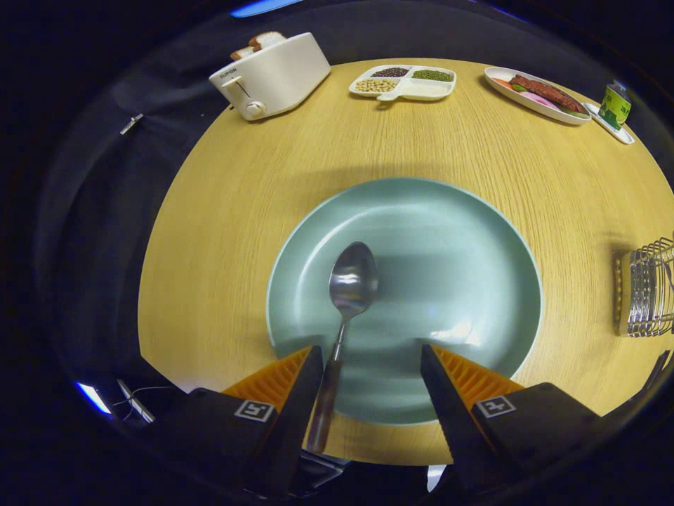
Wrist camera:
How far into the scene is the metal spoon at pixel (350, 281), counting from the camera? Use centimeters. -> Roughly 16.5 centimeters.
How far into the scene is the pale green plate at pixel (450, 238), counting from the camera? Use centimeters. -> Roughly 16.3 centimeters.
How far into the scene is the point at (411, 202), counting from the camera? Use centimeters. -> Roughly 17.9 centimeters.
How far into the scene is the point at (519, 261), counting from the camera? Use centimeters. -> Roughly 12.8 centimeters.
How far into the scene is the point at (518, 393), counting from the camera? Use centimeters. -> Roughly 5.3 centimeters.
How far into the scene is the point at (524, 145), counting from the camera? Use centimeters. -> Roughly 16.9 centimeters.
